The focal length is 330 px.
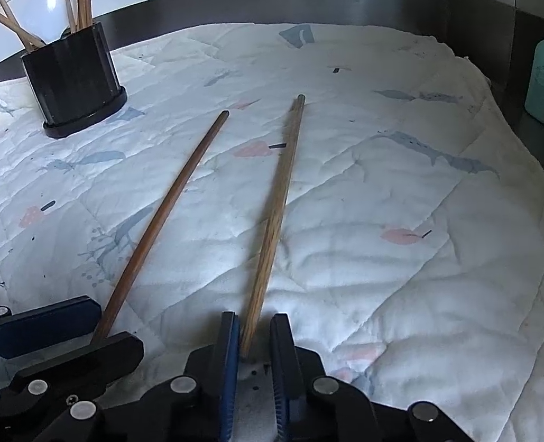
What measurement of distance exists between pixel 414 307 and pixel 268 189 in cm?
10.4

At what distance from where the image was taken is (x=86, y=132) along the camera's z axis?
30.1cm

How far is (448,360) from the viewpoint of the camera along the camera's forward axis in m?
0.106

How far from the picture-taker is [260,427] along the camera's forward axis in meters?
0.095

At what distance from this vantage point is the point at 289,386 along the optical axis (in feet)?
0.256

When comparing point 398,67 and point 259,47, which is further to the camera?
point 259,47

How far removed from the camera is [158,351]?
0.120m

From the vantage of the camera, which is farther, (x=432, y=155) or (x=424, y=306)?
(x=432, y=155)

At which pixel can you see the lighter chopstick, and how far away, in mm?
(276,215), 164 mm

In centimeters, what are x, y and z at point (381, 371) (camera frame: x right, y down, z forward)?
(4.2, 5.6, 10.9)

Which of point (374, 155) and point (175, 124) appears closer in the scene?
point (374, 155)

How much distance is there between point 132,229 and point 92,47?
0.808ft

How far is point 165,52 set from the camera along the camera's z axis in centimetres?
42.3

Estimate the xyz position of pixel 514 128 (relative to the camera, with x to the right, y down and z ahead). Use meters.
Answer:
(0.257, -0.100, 0.262)

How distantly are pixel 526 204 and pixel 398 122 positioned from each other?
120 mm

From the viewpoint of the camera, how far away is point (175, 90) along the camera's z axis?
349 millimetres

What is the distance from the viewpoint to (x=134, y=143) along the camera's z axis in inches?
10.28

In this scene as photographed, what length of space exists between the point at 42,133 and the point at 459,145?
1.483ft
